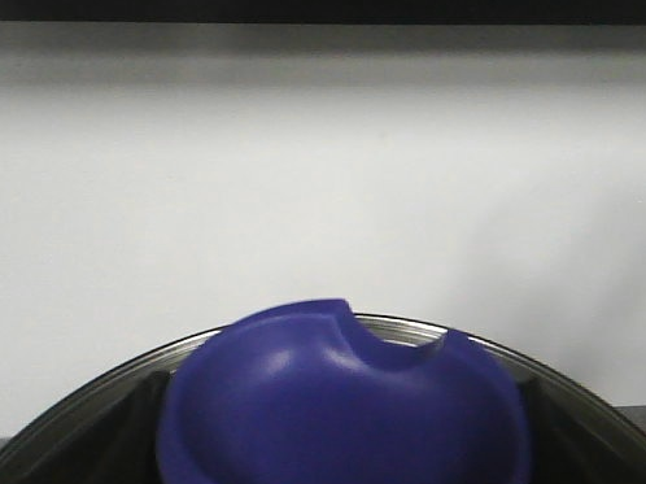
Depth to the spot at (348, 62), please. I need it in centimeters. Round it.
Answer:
37
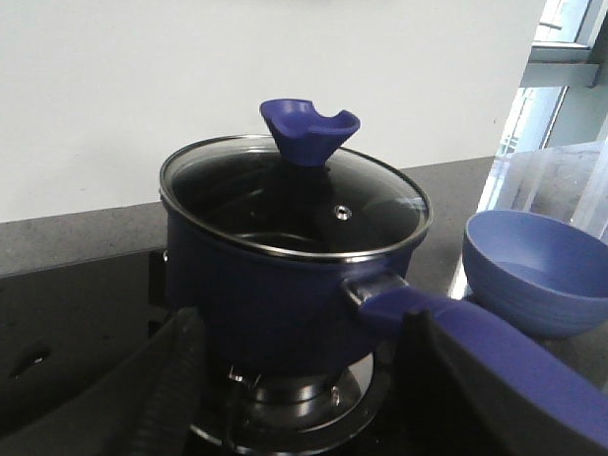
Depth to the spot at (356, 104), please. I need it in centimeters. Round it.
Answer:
64
